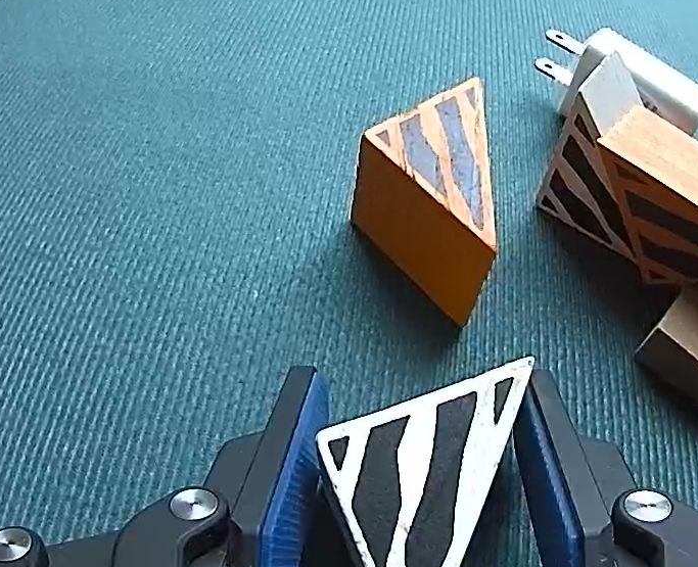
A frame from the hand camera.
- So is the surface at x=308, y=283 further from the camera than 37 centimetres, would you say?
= Nope
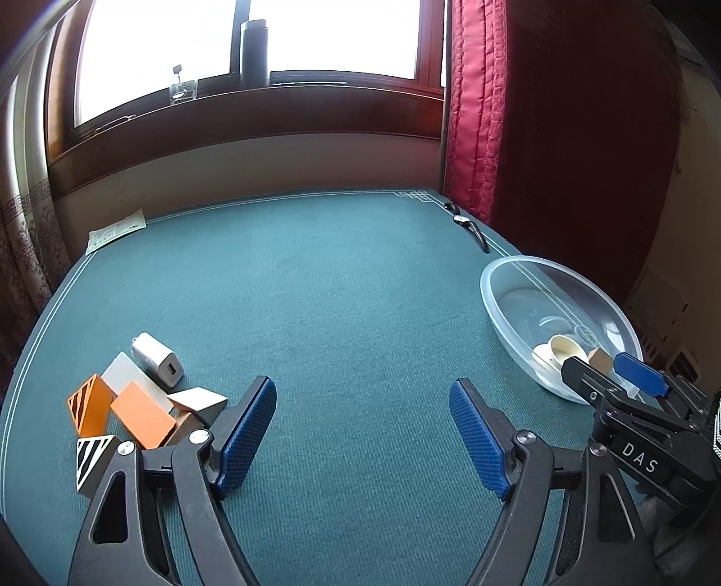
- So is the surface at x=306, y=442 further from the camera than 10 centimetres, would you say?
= Yep
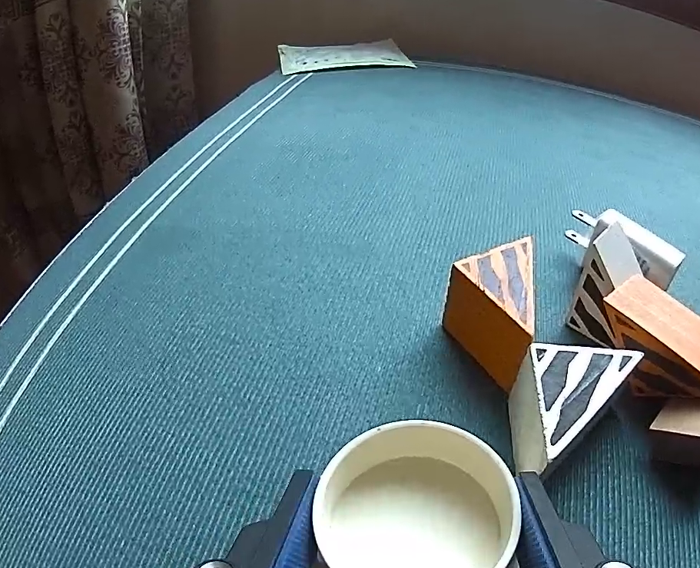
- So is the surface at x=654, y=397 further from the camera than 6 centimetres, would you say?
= Yep
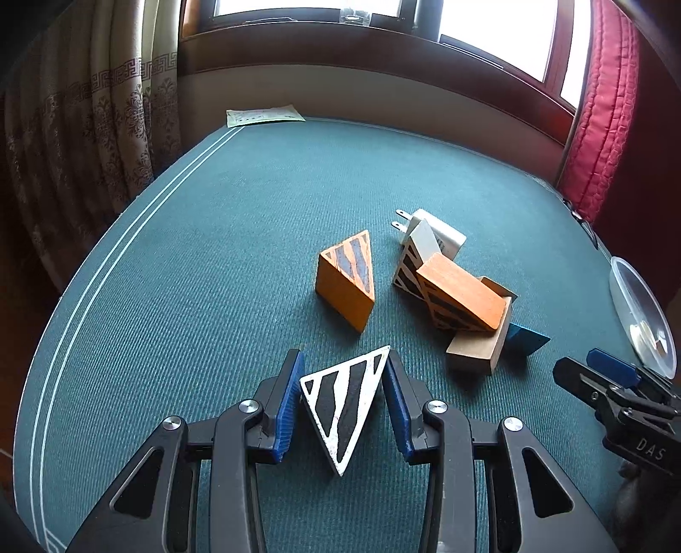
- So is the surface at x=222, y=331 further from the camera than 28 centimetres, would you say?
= Nope
